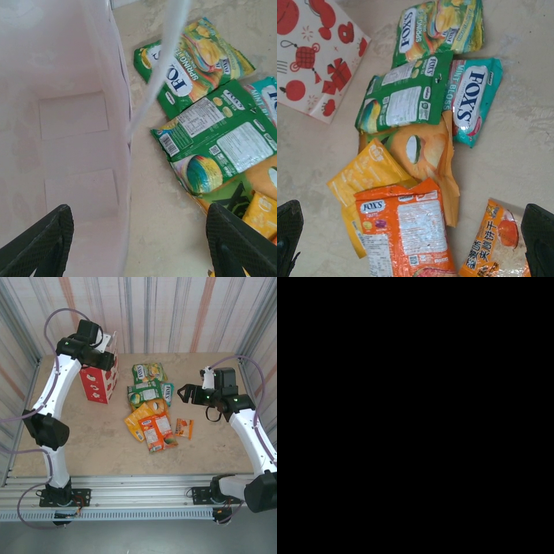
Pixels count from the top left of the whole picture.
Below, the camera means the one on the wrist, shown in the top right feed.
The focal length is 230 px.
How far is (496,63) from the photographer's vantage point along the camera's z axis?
0.326 meters

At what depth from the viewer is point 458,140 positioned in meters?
0.320

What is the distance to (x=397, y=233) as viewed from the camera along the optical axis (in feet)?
0.974

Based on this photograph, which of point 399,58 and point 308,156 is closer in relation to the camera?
point 399,58

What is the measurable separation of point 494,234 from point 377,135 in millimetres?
223

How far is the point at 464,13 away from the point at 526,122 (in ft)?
0.676

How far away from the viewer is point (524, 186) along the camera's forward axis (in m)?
0.285

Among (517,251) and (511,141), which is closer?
(517,251)

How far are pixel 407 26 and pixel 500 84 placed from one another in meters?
0.202

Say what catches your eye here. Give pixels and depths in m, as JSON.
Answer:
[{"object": "green-yellow packet", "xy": [438, 26], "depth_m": 0.379}, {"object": "small orange sachet", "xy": [495, 243], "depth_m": 0.271}]

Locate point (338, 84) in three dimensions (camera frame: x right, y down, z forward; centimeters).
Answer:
(-15.9, -11.0, 46.2)

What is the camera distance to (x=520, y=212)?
278 mm

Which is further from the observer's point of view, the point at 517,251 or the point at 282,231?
the point at 517,251

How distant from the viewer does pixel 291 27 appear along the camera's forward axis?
1.190 ft

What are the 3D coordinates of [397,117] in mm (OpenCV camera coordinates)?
(-28, -32, 340)

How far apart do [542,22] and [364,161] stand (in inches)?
12.97

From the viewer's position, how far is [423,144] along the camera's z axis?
0.315m

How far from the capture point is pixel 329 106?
0.463 meters
